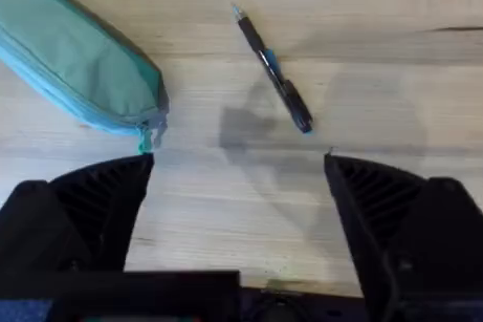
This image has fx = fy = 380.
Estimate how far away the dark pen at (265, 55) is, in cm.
37.2
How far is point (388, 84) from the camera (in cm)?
37.1
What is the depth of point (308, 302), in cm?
40.7
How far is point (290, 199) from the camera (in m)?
0.400
